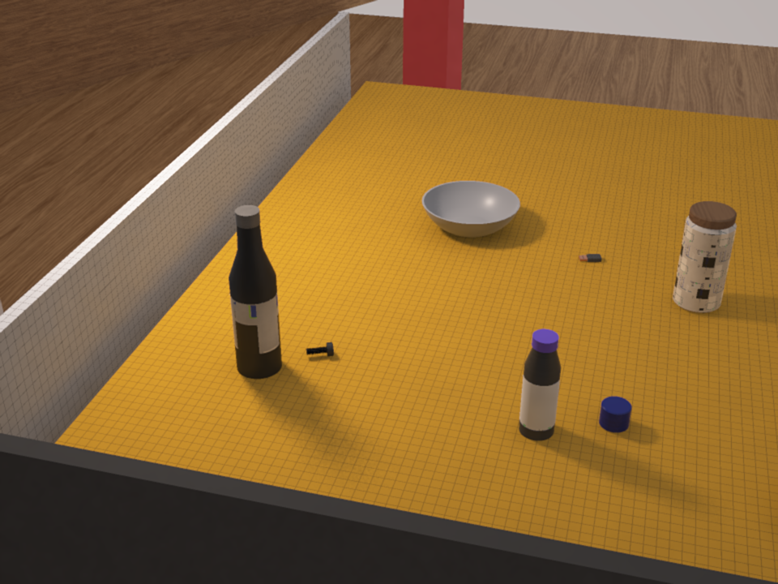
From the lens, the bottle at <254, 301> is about 1.3 meters away.
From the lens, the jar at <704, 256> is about 1.4 meters away.
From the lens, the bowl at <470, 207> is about 1.7 meters away.
